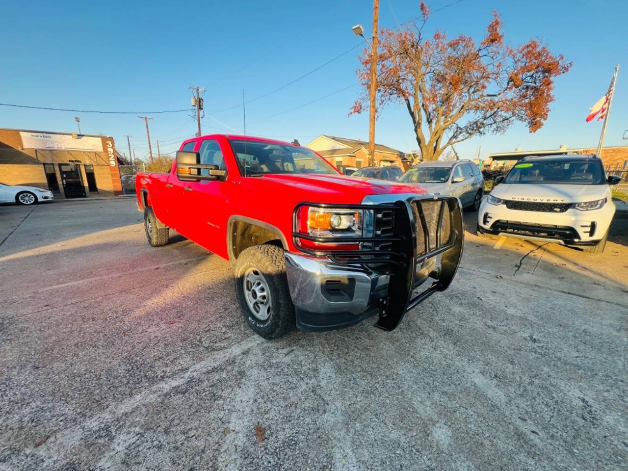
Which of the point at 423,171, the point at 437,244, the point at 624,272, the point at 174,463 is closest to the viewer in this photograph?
the point at 174,463

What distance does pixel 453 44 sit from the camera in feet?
58.4

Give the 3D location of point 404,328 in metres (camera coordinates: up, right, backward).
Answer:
(-0.90, 0.86, -2.64)

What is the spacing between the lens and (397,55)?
18641 mm

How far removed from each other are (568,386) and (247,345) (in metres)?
2.42

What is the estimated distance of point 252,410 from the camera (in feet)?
5.64

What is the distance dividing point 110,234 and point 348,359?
6.89 m

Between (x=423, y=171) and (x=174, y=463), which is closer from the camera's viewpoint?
(x=174, y=463)

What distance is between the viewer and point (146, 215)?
547cm

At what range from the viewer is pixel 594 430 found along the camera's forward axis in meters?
1.62

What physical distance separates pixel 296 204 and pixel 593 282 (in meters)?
4.42

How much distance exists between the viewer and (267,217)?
223cm

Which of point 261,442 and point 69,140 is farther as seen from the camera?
point 69,140

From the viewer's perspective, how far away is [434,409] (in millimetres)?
1759

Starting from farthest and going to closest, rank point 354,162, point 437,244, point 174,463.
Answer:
point 354,162
point 437,244
point 174,463

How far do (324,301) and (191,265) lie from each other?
325 cm

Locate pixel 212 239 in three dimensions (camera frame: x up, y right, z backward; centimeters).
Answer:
(-5, -118, -319)

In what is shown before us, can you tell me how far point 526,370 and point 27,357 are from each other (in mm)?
3855

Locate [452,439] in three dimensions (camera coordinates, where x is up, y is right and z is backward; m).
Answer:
(-1.16, 0.78, -1.56)

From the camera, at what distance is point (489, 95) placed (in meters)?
19.4

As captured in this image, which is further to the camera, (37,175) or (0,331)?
(37,175)

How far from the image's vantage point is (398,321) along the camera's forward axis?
75.4 inches

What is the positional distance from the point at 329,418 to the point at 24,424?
5.77 feet
